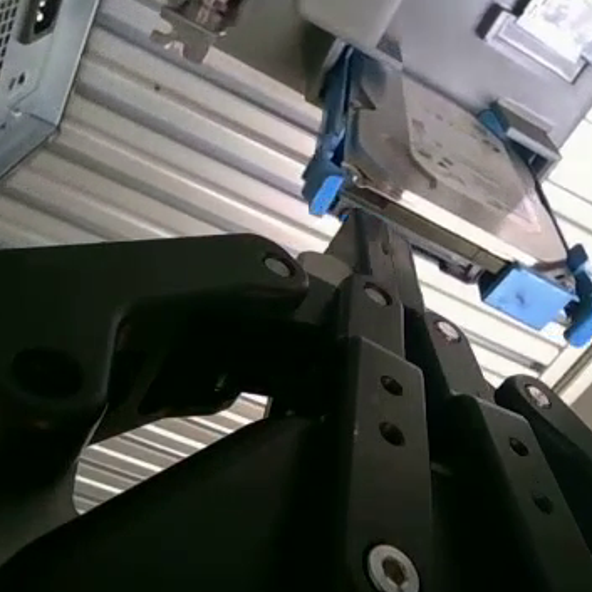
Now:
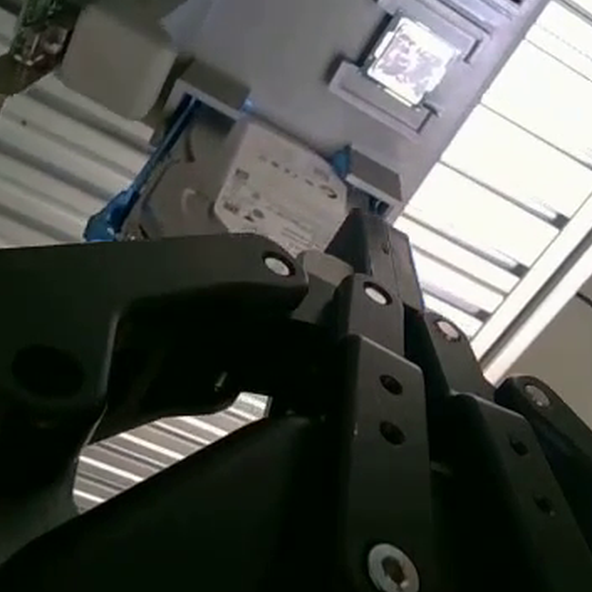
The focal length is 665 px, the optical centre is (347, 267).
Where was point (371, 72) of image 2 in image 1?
[531, 21]
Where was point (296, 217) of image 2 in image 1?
[478, 167]
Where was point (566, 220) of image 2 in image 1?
out of view
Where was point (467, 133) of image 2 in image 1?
out of view
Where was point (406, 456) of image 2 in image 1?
on the gripper
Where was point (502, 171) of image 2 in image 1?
out of view
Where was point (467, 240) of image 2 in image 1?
out of view
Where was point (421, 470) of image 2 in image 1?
on the gripper
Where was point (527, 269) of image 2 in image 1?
out of view
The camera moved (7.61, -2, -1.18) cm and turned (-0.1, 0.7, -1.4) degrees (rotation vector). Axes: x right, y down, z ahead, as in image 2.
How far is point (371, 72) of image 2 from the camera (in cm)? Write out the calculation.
Same point in image 1: (531, 21)
Lens distortion: small
With the camera's turn undone = (531, 21) rotated by (0.1, -0.7, 1.4) degrees = (528, 25)
Disparity in x = 528 - 371 = 157 px
Pixels from centre = 528 - 347 = 181 px
Depth = (focal length * move right - pixels from centre * move ahead) / disparity = (665 * 7.61 - 181 * (-1.18)) / 157 = (5060.65 - (-213.58)) / 157 = 5274.23 / 157 = 33.6 cm
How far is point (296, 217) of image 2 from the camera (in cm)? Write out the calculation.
Same point in image 1: (478, 167)
Lens distortion: small
With the camera's turn undone = (478, 167) rotated by (0.1, -0.7, 1.4) degrees = (472, 169)
Disparity in x = 472 - 296 = 176 px
Pixels from centre = 472 - 347 = 125 px
Depth = (focal length * move right - pixels from centre * move ahead) / disparity = (665 * 7.61 - 125 * (-1.18)) / 176 = (5060.65 - (-147.5)) / 176 = 5208.15 / 176 = 29.6 cm
